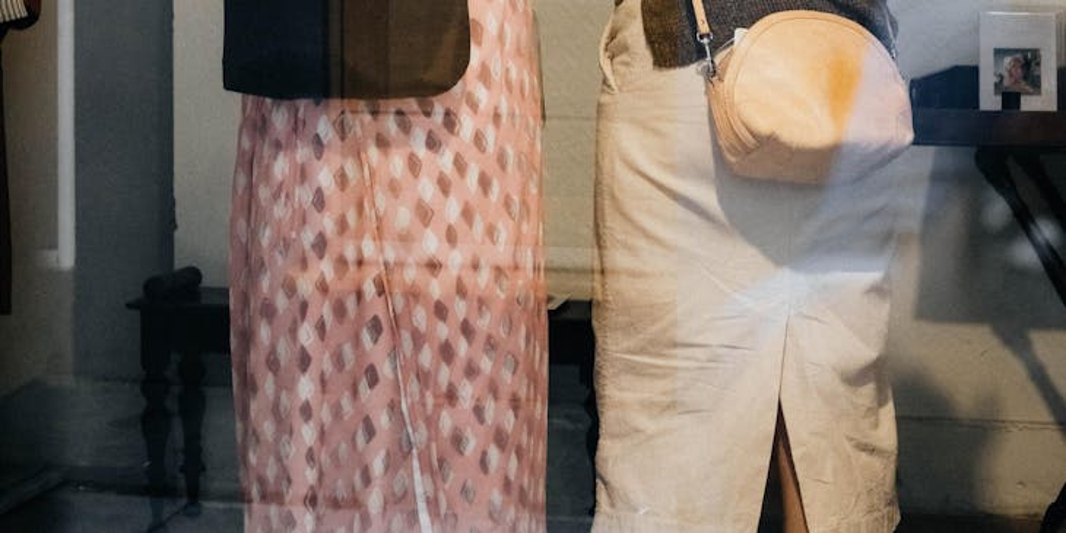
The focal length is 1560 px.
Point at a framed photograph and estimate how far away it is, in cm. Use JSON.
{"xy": [1021, 59], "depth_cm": 359.6}
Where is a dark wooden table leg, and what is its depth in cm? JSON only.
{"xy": [155, 396], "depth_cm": 375.5}
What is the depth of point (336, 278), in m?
3.299
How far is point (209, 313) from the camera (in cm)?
370.3
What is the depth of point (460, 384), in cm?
331.5
